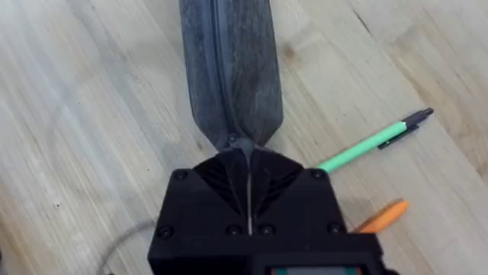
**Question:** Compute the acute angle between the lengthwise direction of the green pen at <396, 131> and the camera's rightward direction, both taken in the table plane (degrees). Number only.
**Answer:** 28

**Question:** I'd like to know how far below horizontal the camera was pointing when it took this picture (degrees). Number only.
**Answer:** 81

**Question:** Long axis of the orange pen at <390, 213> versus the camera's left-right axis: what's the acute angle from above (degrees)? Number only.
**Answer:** 33

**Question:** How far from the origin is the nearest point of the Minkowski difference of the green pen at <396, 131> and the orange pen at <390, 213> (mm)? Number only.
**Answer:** 48

